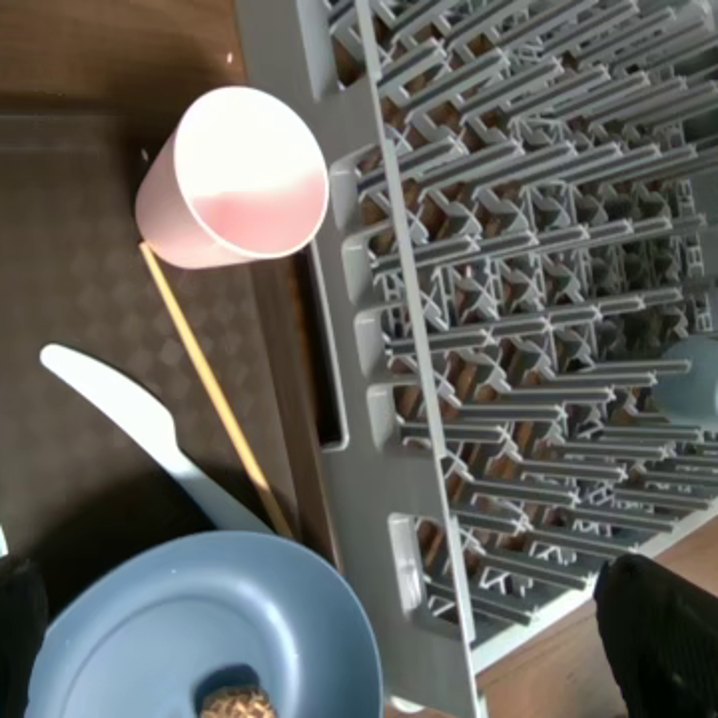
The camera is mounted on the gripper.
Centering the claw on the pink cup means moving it 4.6 centimetres left and 0.4 centimetres up.
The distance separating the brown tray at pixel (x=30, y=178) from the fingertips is 28.0 centimetres.
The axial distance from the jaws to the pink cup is 26.0 centimetres.
